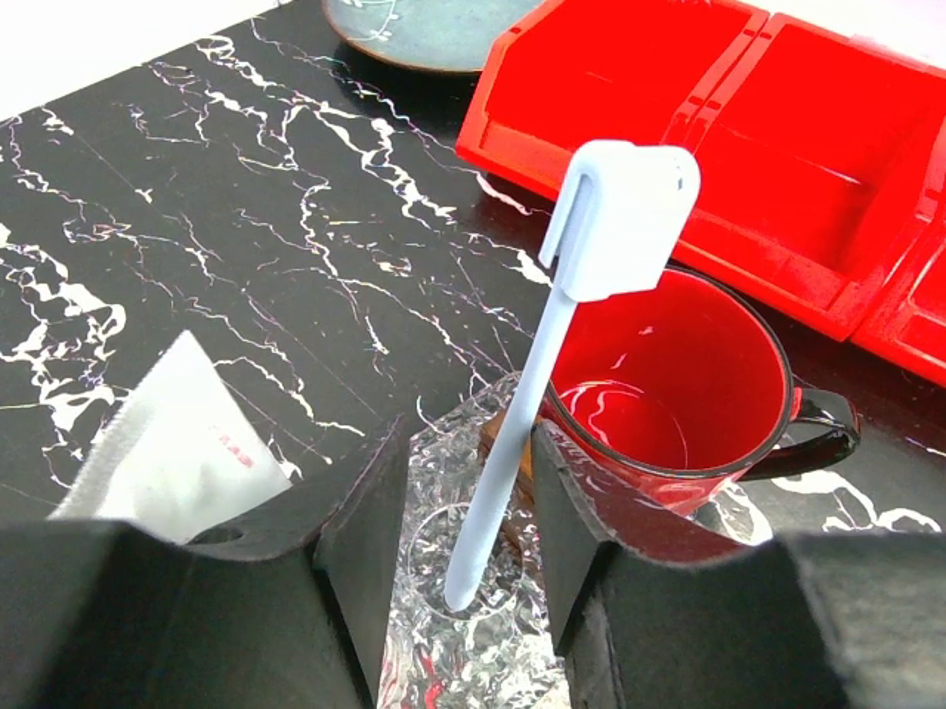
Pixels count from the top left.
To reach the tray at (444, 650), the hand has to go left.
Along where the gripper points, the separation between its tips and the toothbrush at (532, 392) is 7 millimeters.
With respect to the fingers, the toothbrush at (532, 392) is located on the right.
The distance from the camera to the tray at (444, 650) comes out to 226 millimeters.
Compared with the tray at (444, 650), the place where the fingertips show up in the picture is higher.
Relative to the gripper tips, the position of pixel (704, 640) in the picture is lower.
